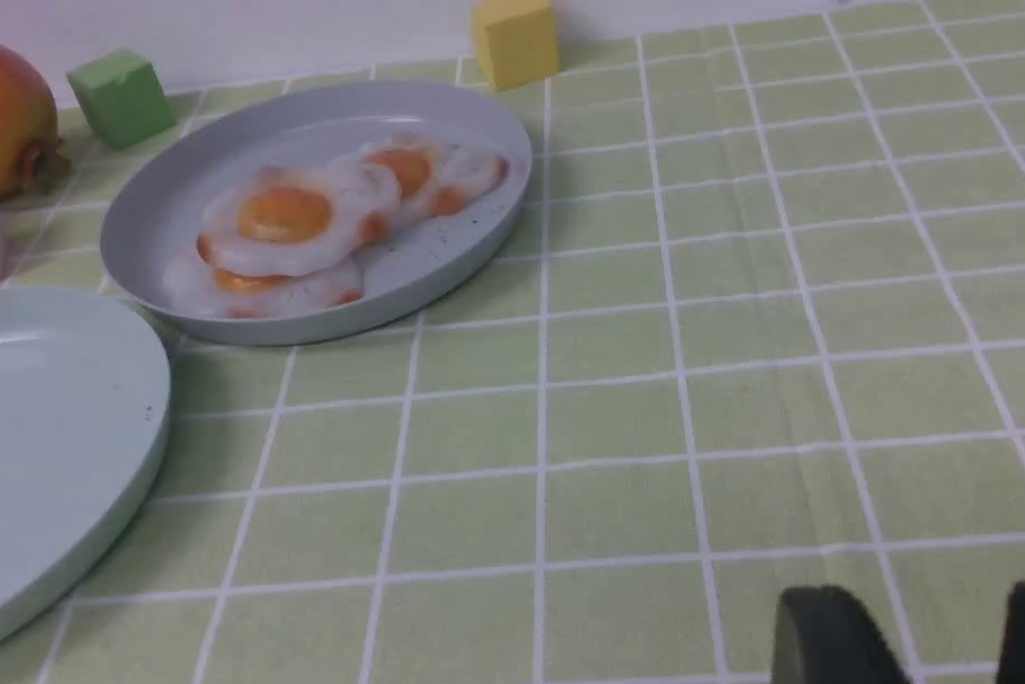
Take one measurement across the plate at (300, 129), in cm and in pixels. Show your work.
Physical size ≈ 18.4 cm
Opposite edges: (111, 278), (531, 149)
Size in the image = √((531 - 111)² + (278 - 149)²) = 439 px
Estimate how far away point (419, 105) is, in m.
0.489
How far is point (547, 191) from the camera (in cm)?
44.2
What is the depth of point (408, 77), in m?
0.540
